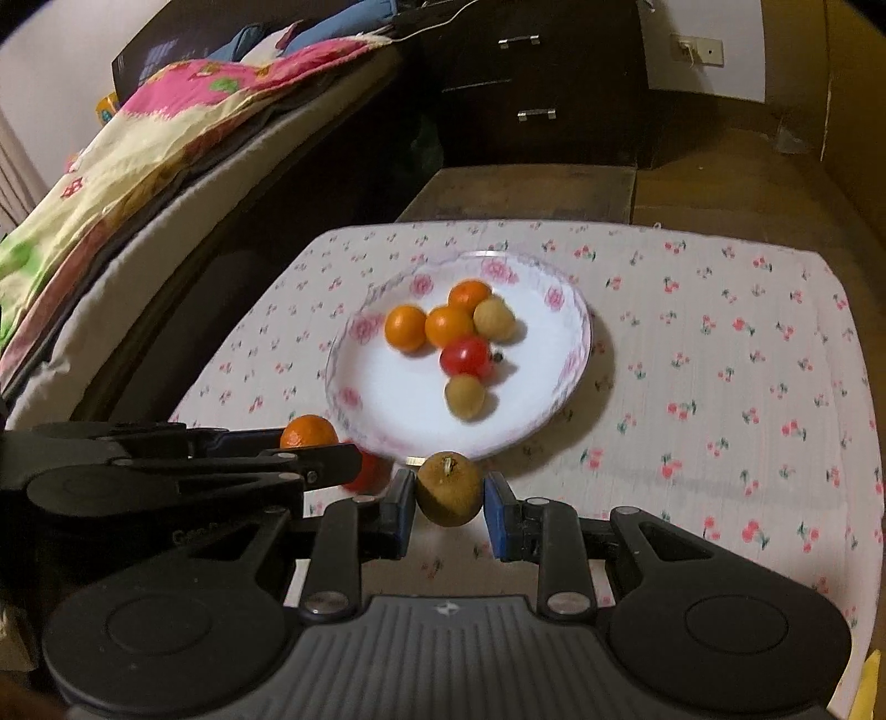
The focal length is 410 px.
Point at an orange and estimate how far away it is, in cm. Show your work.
Position in the image: (404, 326)
Opposite edges: (405, 305), (405, 351)
Size in pixels = 351 - 305 = 46 px
Real size ≈ 3.5 cm
Distance = focal length × real size / size in pixels = 410 × 3.5 / 46 = 31.2 cm
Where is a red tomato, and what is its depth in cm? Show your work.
Position in the image: (465, 356)
Opposite edges: (441, 352), (498, 361)
Size in pixels = √((498 - 441)² + (361 - 352)²) = 58 px
Real size ≈ 3.9 cm
Distance = focal length × real size / size in pixels = 410 × 3.9 / 58 = 27.6 cm
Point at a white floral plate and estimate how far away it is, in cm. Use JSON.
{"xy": [386, 398], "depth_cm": 29.8}
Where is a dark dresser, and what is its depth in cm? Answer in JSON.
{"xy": [533, 81], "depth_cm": 76.2}
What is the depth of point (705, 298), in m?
0.271
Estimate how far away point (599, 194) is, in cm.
40.8
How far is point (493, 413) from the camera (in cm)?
26.6
